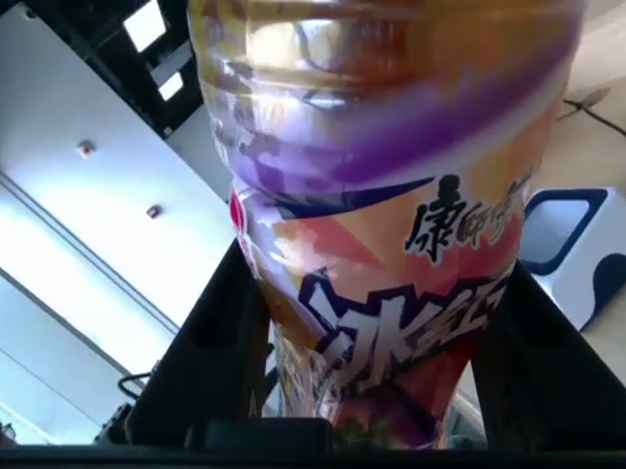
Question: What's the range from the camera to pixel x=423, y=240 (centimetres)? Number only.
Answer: 7.0

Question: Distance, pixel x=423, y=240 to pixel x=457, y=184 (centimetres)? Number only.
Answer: 1.1

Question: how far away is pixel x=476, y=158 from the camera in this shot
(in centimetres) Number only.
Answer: 6.4

